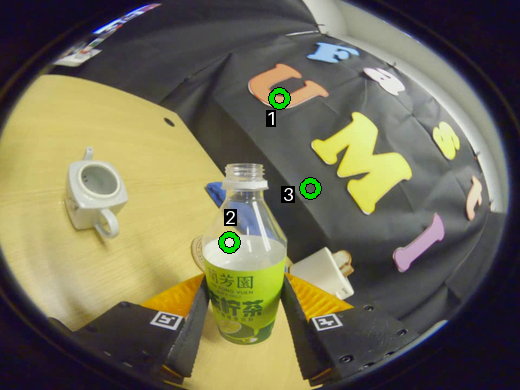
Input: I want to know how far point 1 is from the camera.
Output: Approximately 675 millimeters
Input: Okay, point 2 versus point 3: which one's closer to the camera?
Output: Point 2
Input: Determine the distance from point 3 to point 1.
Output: Approximately 480 millimeters
